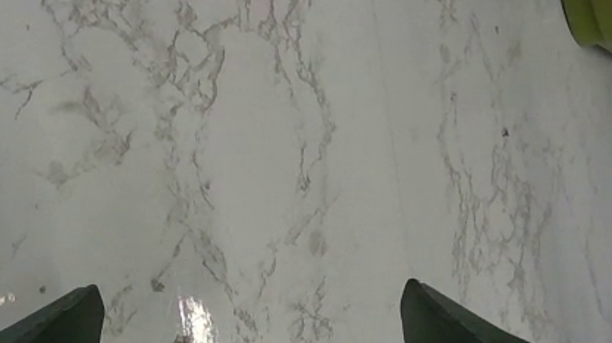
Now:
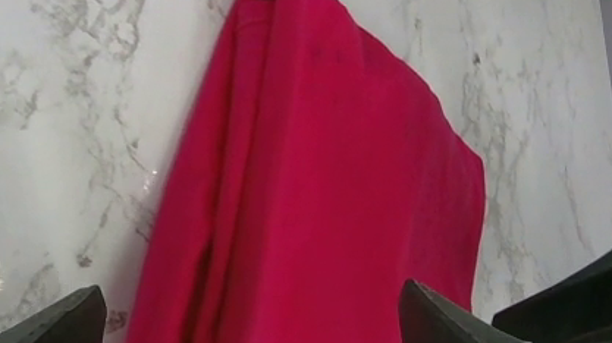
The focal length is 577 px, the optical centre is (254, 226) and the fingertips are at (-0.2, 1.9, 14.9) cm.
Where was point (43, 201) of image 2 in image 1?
[128, 229]
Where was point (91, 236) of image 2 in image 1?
[165, 265]
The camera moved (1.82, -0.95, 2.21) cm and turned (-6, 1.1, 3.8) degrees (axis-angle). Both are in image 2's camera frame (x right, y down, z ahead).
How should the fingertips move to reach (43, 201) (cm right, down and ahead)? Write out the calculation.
Match in image 1: (128, 229)
Lens distortion: small
Corrected for the turn = (128, 229) rotated by (6, -1.1, -3.8) degrees = (114, 177)
Shift in x = 114 − 43 = 71 px
Pixels from centre = 114 − 254 = -140 px
Depth = (focal length × move right − pixels from centre × move ahead) / shift = (577 × 1.82 − (-140) × 2.21) / 71 = (1050.14 − (-309.4)) / 71 = 1359.54 / 71 = 19.1 cm
Right of the camera = (x − centre x) × depth / focal length = (43 − 254) × 19.1 / 577 = -7.0 cm
Down from the camera = (y − centre y) × depth / focal length = (201 − 226) × 19.1 / 577 = -0.8 cm
From the fingertips = (right, down, depth) − fingertips = (-7.0, -0.8, 19.1) − (-0.2, 1.9, 14.9) = (-6.8, -2.7, 4.2) cm
Between the fingers? no
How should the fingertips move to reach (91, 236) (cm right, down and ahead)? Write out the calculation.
Match in image 1: (165, 265)
Lens distortion: small
Corrected for the turn = (165, 265) rotated by (6, -1.1, -3.8) degrees = (155, 211)
Shift in x = 155 − 91 = 64 px
Pixels from centre = 155 − 254 = -99 px
Depth = (focal length × move right − pixels from centre × move ahead) / shift = (577 × 1.82 − (-99) × 2.21) / 64 = (1050.14 − (-218.79)) / 64 = 1268.93 / 64 = 19.8 cm
Right of the camera = (x − centre x) × depth / focal length = (91 − 254) × 19.8 / 577 = -5.6 cm
Down from the camera = (y − centre y) × depth / focal length = (236 − 226) × 19.8 / 577 = 0.3 cm
From the fingertips = (right, down, depth) − fingertips = (-5.6, 0.3, 19.8) − (-0.2, 1.9, 14.9) = (-5.4, -1.6, 4.9) cm
Between the fingers? no
